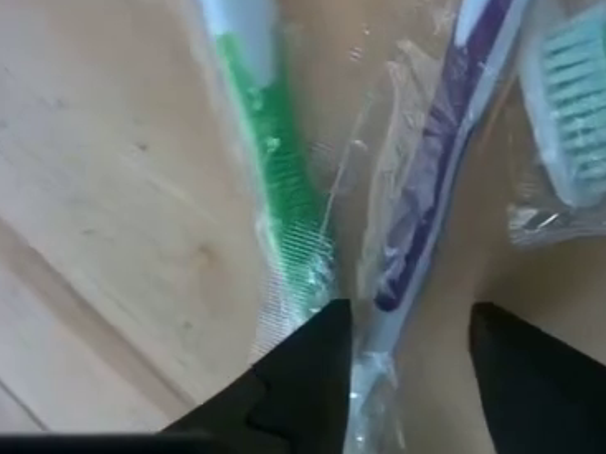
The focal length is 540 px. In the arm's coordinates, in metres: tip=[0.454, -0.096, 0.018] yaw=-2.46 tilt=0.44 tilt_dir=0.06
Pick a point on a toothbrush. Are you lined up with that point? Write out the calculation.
Toothbrush: at (293, 200)
Where the gripper would land: (415, 324)
Gap right in the image ≈ -0.023 m
Gap up in the image ≈ 0.026 m
Image right, in the arm's axes = (cos(yaw), sin(yaw)) = (cos(-2.46), sin(-2.46)) = (-0.777, -0.630)
Image up, in the arm's axes = (-sin(yaw), cos(yaw)) = (0.630, -0.777)
Move = gap right × image right + gap up × image up = -0.023 × (-0.777, -0.630) + 0.026 × (0.630, -0.777) = (0.034, -0.006) m
New position = tip + move = (0.454, -0.096) + (0.034, -0.006) = (0.488, -0.102) m
Distance to move = √(0.034² + (-0.006)²) = 0.035 m
Lined up (within 0.02 m)? 0.035 ≥ 0.02, so no
